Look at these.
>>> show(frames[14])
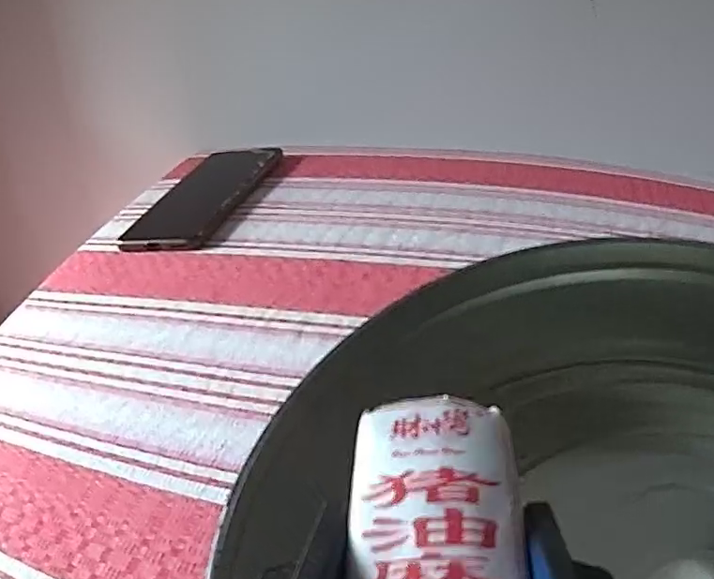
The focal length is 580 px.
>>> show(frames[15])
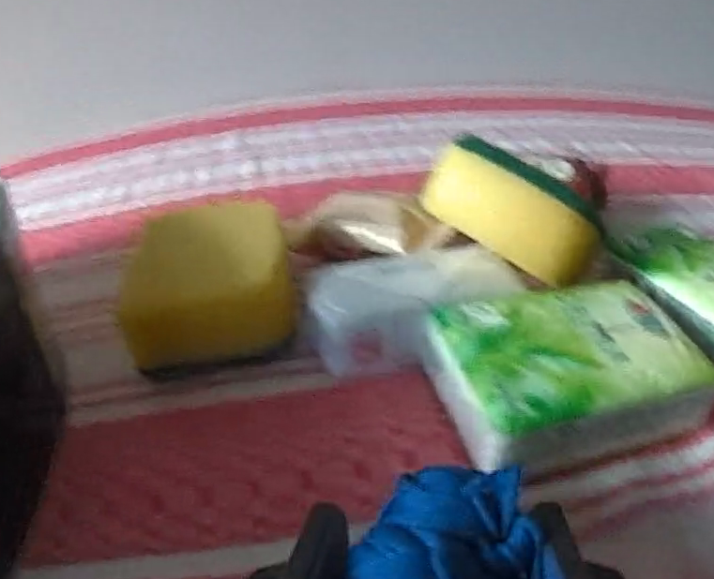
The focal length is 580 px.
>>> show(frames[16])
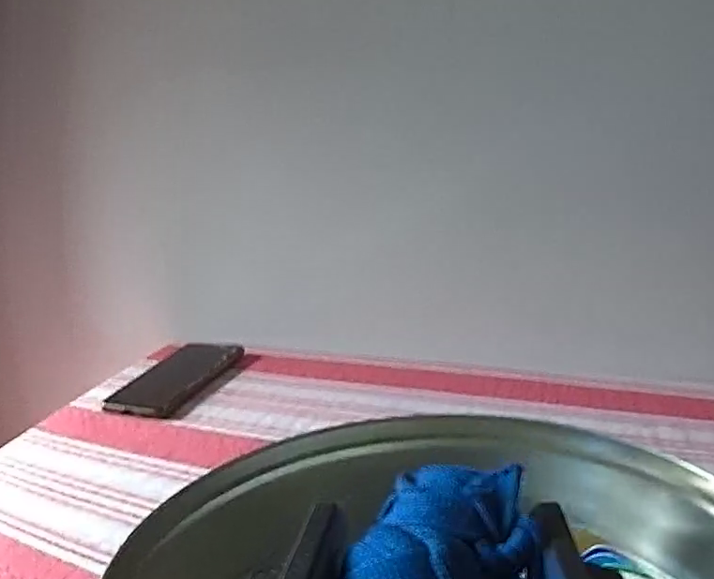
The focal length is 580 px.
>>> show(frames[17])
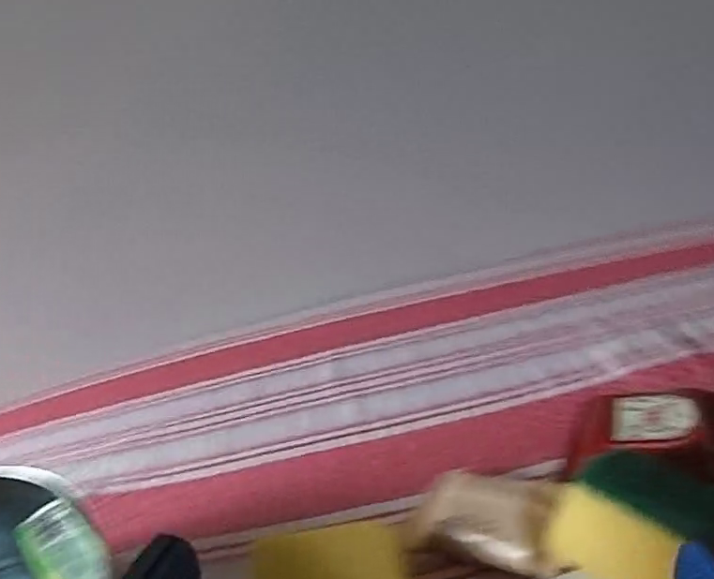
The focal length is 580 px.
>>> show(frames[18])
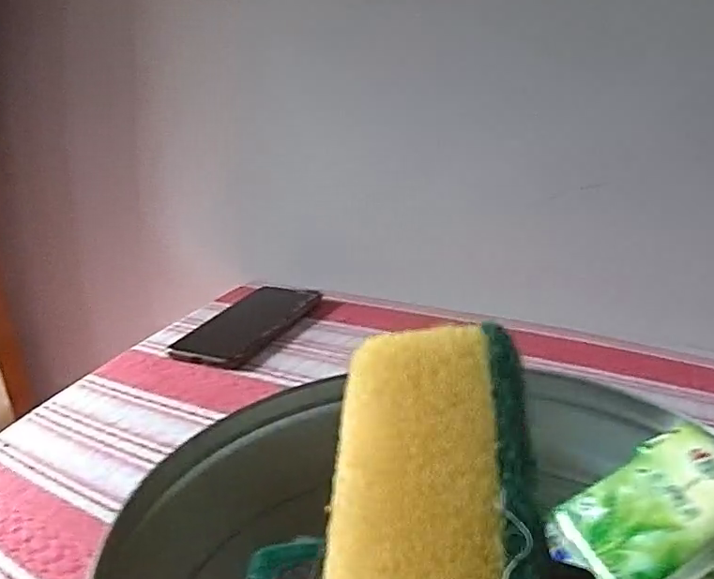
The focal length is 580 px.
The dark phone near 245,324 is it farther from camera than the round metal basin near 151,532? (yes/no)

yes

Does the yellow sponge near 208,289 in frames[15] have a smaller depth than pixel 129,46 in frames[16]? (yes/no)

yes

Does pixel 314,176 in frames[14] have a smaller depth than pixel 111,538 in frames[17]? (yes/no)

no

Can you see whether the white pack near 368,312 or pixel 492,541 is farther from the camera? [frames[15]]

the white pack near 368,312

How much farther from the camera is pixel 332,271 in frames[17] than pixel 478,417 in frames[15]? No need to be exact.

353 mm

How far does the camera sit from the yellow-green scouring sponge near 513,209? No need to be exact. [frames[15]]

roughly 168 mm

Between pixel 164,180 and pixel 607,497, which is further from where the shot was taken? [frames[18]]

pixel 164,180

